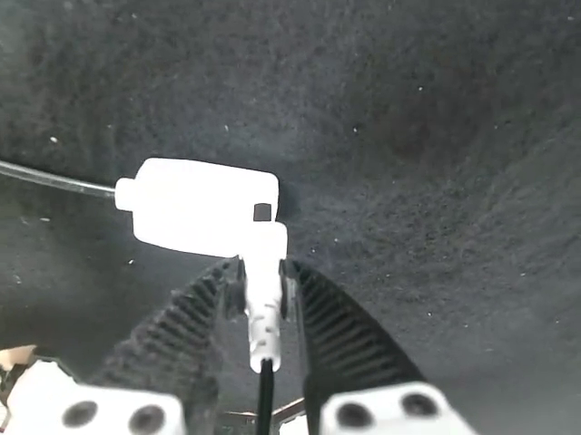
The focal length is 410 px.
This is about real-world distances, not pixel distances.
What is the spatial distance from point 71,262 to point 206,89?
0.346 ft

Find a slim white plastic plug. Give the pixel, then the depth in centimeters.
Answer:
(264, 331), 11.9 centimeters

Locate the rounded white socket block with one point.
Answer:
[196, 207]

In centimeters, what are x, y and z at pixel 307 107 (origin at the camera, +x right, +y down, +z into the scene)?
(0.7, -3.4, 13.5)

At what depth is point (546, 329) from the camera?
209 mm

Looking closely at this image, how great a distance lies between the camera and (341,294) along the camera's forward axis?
4.39 inches

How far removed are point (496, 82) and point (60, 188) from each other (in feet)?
0.513

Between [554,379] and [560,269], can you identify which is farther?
[554,379]

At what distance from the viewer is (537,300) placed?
0.642 feet

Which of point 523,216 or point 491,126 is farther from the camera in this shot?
point 523,216

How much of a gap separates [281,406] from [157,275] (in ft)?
0.443

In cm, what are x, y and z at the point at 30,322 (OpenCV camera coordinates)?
(-12.9, 5.6, 20.9)

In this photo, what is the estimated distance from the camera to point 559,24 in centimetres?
11.8

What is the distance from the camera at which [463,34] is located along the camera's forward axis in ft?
0.395

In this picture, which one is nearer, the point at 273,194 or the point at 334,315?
the point at 334,315

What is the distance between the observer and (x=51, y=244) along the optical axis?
0.175 meters

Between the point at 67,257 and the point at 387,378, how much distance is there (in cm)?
15.1

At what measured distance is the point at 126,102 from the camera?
0.441 ft

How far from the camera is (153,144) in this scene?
14.4 centimetres
